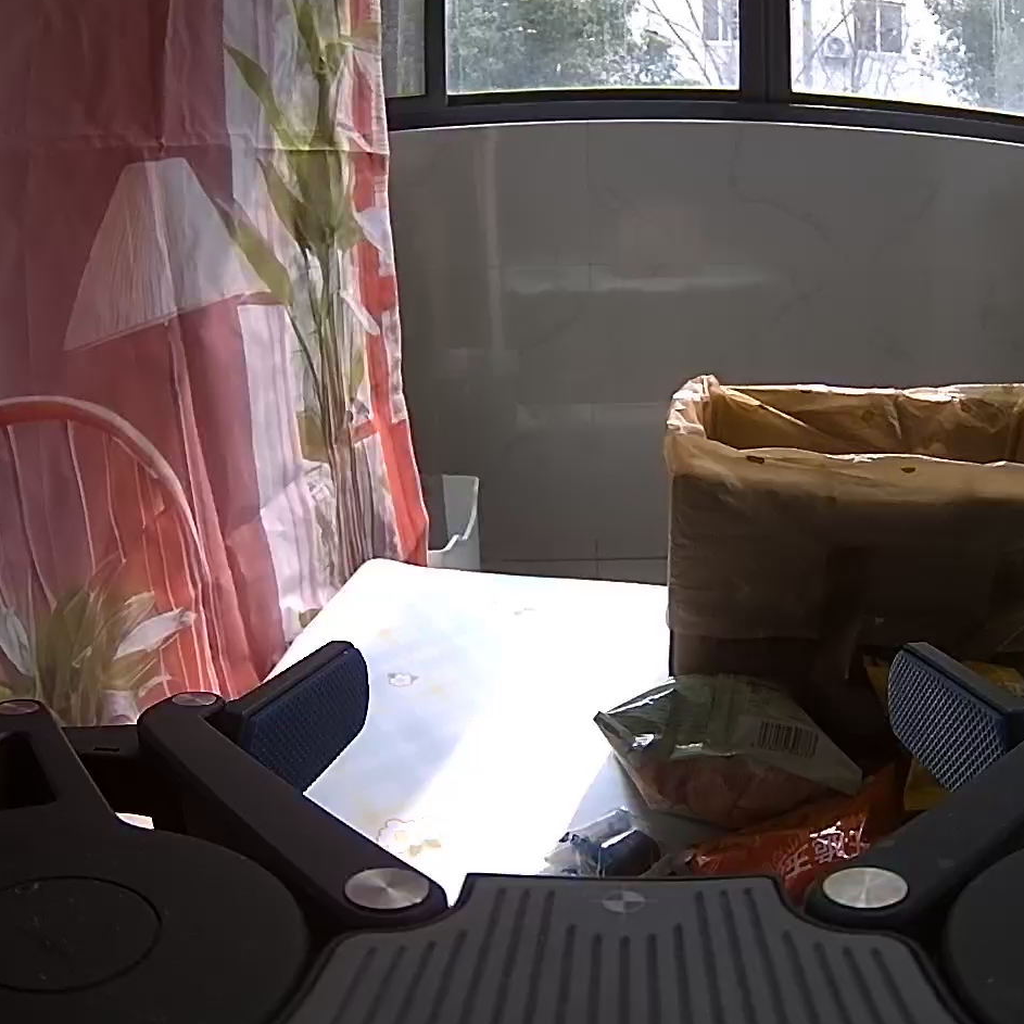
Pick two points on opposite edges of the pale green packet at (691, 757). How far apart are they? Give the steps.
Actual span ≈ 11.1 cm
Endpoints: (627, 777), (812, 721)
Span in the image = √((812 - 627)² + (777 - 721)²) = 193 px
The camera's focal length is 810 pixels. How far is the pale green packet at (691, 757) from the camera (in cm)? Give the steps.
Distance from the camera = focal length · actual span / span in the image = 810 · 11.1 / 193 = 46.6 cm
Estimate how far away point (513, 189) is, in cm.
161.7
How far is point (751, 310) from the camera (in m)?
1.73
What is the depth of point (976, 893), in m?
0.06
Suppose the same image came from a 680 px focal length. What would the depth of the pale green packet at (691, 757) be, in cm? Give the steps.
Distance from the camera = focal length · actual span / span in the image = 680 · 11.1 / 193 = 39.1 cm
